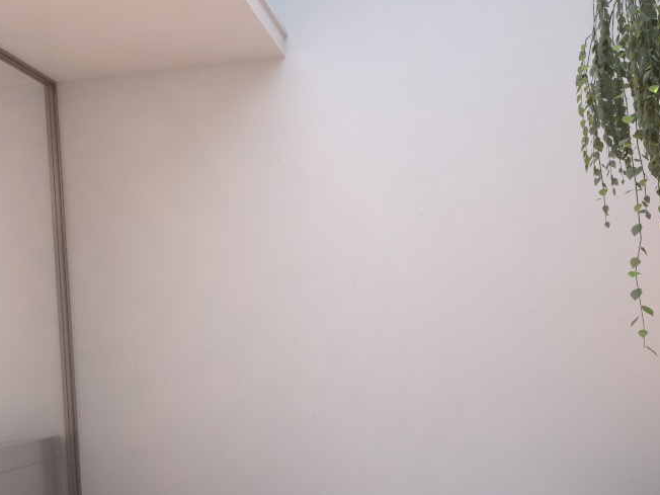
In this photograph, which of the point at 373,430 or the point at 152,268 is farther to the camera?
the point at 152,268

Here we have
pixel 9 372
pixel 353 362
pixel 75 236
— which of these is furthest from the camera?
pixel 75 236

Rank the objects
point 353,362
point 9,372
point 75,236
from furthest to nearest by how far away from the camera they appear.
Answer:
point 75,236 → point 353,362 → point 9,372

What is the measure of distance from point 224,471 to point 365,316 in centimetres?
97

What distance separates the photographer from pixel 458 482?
13.0 feet

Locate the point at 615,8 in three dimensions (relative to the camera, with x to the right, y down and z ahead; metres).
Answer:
(1.39, -1.20, 4.09)

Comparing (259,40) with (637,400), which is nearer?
(637,400)

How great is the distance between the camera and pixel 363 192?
420cm

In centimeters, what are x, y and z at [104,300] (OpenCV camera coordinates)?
(-104, 25, 437)

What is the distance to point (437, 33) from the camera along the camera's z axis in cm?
423

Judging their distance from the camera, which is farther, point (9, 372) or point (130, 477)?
point (130, 477)

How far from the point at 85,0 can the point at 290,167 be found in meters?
1.15

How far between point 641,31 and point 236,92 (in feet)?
9.06

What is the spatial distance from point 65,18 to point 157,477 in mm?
2074

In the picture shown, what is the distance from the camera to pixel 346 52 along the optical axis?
169 inches

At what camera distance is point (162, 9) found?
3.73 meters

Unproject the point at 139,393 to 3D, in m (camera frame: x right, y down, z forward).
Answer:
(-0.87, 0.69, 4.28)

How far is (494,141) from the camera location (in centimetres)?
412

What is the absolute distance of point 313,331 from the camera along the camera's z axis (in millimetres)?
4171

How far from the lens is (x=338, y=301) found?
417 cm

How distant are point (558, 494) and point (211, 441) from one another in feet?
5.47

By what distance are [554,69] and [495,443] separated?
1846 millimetres

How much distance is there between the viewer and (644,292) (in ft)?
12.8
